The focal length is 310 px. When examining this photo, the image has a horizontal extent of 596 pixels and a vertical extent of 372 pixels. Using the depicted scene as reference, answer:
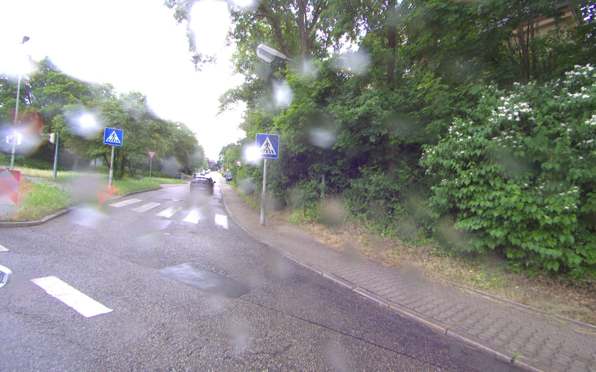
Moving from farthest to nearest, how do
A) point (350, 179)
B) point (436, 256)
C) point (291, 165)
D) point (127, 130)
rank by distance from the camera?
point (127, 130), point (291, 165), point (350, 179), point (436, 256)

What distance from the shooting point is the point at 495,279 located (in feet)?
18.6

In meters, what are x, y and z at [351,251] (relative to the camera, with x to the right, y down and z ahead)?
(1.33, 1.40, 7.75)

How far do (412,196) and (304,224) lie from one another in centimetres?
379

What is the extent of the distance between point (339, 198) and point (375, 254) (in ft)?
12.9

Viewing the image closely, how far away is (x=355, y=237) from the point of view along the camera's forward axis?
28.9ft

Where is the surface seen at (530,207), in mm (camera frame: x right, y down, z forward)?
(3906, 216, 5180)

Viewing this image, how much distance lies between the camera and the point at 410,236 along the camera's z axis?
7.77 meters

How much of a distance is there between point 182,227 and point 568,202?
879cm

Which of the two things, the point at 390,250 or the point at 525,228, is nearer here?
the point at 525,228

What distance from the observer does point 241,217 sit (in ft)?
42.7

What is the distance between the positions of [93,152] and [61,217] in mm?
11342

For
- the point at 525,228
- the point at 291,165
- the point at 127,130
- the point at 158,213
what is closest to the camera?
the point at 525,228

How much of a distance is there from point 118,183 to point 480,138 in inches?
736

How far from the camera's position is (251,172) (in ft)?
52.1

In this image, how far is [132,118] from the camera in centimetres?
2037

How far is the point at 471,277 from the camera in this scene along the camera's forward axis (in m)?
5.80

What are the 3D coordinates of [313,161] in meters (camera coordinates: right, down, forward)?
(0.58, -1.23, 12.11)

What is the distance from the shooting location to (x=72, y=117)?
17.9m

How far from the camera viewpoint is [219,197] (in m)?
23.6

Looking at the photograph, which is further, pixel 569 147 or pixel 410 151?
pixel 410 151

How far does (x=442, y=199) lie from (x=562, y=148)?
2.20 metres

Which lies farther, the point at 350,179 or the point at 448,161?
the point at 350,179
